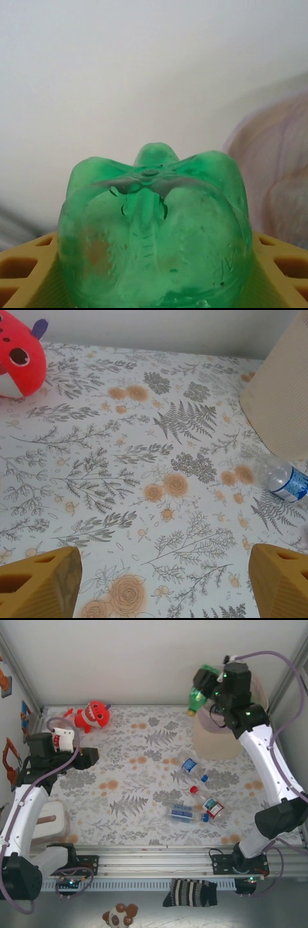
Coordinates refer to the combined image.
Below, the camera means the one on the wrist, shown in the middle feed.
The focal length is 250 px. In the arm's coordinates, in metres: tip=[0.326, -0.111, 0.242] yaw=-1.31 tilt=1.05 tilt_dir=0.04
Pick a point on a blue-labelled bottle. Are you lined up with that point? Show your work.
Blue-labelled bottle: pixel (288, 483)
Where the gripper would land if it went straight down: (93, 602)
Offset right in the image ≈ 0.295 m
Offset up in the image ≈ 0.178 m
Image right, in the arm's axes = (cos(yaw), sin(yaw)) = (cos(-1.31), sin(-1.31)) = (0.258, -0.966)
Image up, in the arm's axes = (-sin(yaw), cos(yaw)) = (0.966, 0.258)
Move = offset right × image right + offset up × image up = 0.295 × (0.258, -0.966) + 0.178 × (0.966, 0.258) = (0.248, -0.239) m
Target = tip + move = (0.326, -0.111) + (0.248, -0.239) = (0.574, -0.350) m
Length of the move = √(0.248² + (-0.239)²) = 0.344 m
Lined up (within 0.02 m)? 0.344 ≥ 0.02, so no
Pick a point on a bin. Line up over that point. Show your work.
Bin: pixel (307, 393)
Where the gripper would land if it went straight down: (93, 602)
Offset right in the image ≈ 0.301 m
Offset up in the image ≈ 0.306 m
Image right, in the arm's axes = (cos(yaw), sin(yaw)) = (cos(-1.31), sin(-1.31)) = (0.258, -0.966)
Image up, in the arm's axes = (-sin(yaw), cos(yaw)) = (0.966, 0.258)
Move = offset right × image right + offset up × image up = 0.301 × (0.258, -0.966) + 0.306 × (0.966, 0.258) = (0.373, -0.212) m
Target = tip + move = (0.326, -0.111) + (0.373, -0.212) = (0.699, -0.323) m
Length of the move = √(0.373² + (-0.212)²) = 0.429 m
Lined up before the move (within 0.02 m)? 0.429 ≥ 0.02, so no
